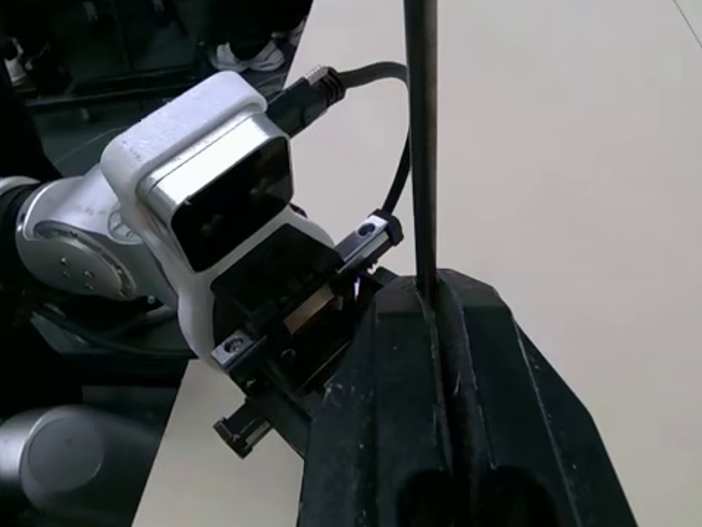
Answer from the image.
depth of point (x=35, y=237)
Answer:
26.5 cm.
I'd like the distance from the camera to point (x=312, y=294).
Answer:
18.7 cm.
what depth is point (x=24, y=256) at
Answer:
27.6 cm.
